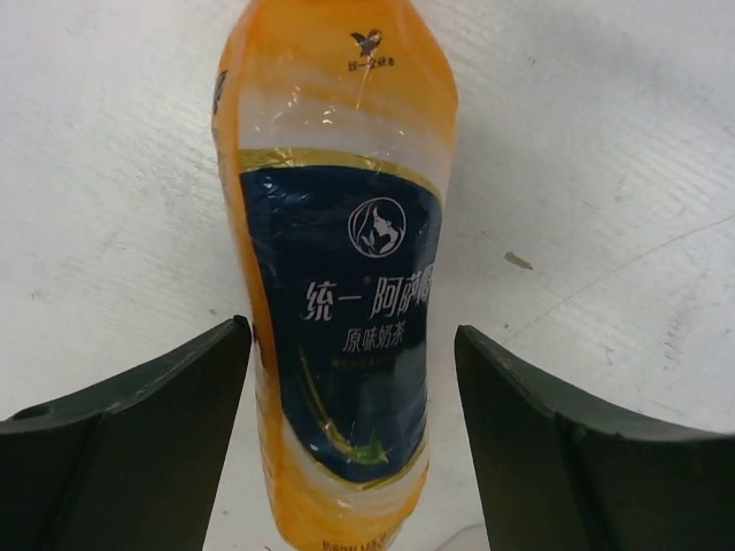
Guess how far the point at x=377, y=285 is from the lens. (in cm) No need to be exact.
12
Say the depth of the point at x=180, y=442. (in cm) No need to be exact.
10
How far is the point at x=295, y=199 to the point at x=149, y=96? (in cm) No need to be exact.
8
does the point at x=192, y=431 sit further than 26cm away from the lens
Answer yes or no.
No.
